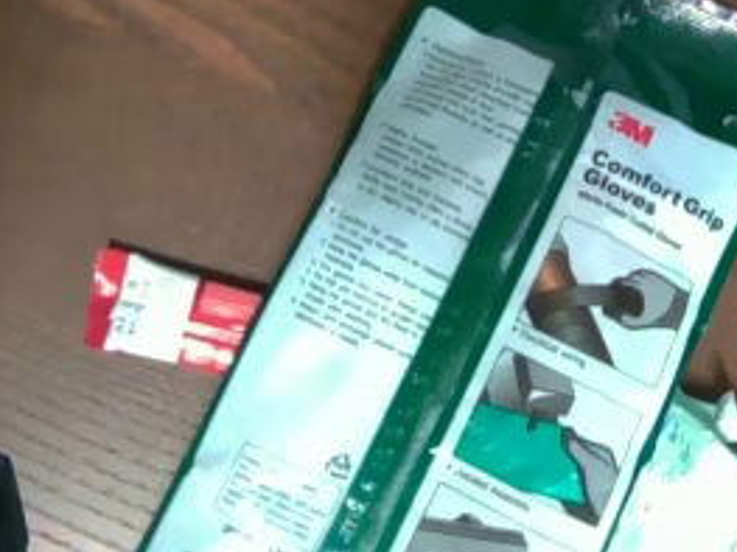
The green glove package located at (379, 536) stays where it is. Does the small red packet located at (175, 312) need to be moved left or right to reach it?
Right.
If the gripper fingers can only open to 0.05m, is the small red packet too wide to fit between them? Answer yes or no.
No.
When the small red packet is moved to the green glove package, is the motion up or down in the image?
Down.
